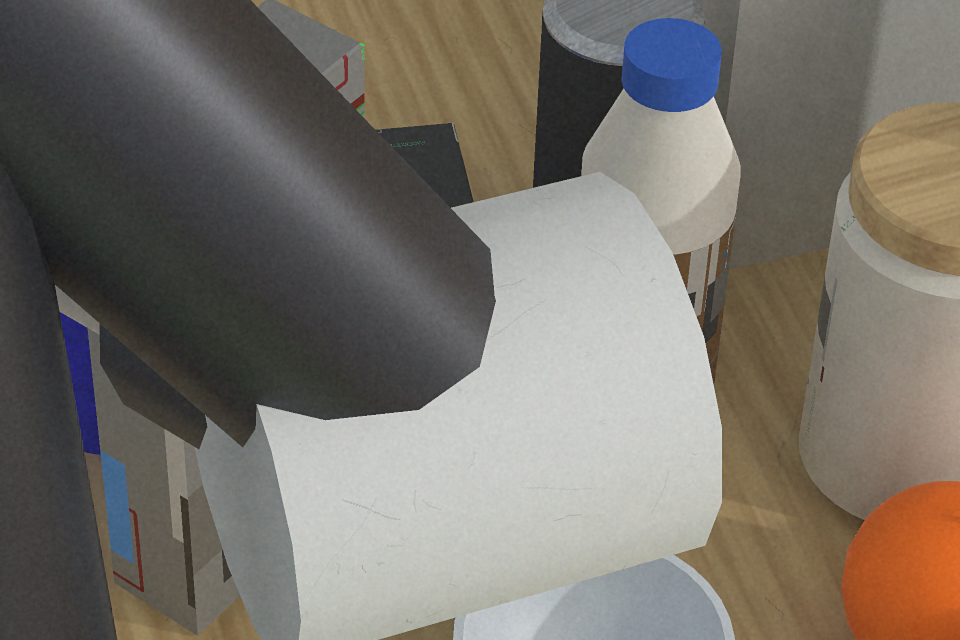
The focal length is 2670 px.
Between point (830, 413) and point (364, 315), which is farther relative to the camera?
point (830, 413)

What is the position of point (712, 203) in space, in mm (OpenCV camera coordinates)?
(73, -37, 838)

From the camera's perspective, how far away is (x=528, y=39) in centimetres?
107.2

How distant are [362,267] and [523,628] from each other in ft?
1.251

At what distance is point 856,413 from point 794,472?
0.056 m

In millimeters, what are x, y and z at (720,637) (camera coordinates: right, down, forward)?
(74, 97, 816)

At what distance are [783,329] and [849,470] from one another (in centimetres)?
9.5

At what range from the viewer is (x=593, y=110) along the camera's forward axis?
870mm

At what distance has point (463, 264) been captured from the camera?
49.8cm

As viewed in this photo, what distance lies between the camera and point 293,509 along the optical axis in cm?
48.7

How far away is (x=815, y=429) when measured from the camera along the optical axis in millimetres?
883

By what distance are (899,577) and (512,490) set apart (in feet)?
1.084

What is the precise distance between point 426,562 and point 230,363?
0.056 m

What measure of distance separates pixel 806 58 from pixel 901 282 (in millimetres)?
133

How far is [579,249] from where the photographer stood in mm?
514

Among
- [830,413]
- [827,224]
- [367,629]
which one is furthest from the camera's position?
[827,224]

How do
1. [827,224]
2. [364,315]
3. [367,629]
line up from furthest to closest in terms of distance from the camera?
[827,224] > [367,629] > [364,315]

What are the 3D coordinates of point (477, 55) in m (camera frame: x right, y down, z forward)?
(-0.001, -0.105, 1.064)

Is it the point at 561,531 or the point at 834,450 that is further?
the point at 834,450

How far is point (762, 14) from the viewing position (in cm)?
89.6

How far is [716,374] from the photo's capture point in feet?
3.080

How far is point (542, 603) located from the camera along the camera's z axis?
33.22 inches
